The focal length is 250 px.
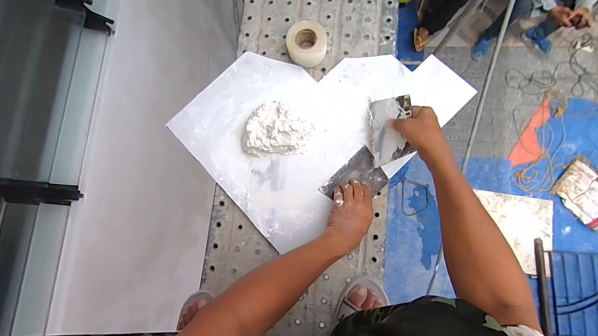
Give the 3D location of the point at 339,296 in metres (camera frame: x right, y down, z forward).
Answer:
(0.094, 0.297, 0.584)

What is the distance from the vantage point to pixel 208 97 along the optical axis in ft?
2.238

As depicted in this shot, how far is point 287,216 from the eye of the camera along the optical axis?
607 millimetres

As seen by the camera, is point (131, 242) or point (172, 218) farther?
point (172, 218)

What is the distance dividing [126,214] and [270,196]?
0.886m

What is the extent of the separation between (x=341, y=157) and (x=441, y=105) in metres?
0.283

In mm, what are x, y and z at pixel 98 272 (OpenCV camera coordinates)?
(-793, 414, 995)

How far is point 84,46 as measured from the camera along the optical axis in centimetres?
91.2

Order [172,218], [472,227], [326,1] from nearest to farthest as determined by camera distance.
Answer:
1. [472,227]
2. [326,1]
3. [172,218]

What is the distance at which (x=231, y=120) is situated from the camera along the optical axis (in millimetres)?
664

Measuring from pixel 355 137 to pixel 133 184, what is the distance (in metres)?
1.082

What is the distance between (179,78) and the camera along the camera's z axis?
1.491 metres

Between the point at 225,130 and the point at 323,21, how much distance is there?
417 millimetres

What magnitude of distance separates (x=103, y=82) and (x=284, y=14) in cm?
78.2

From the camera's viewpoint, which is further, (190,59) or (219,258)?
(190,59)

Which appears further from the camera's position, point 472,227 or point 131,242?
point 131,242

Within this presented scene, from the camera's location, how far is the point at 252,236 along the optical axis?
621 mm

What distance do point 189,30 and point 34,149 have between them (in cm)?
122.1

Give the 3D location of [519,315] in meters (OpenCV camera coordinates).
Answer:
(0.282, 0.189, 0.321)

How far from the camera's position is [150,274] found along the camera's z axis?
1.364 metres

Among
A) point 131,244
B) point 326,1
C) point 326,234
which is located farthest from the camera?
point 131,244

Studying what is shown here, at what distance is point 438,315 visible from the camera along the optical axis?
217 mm

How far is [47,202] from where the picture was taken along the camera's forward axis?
0.845 meters
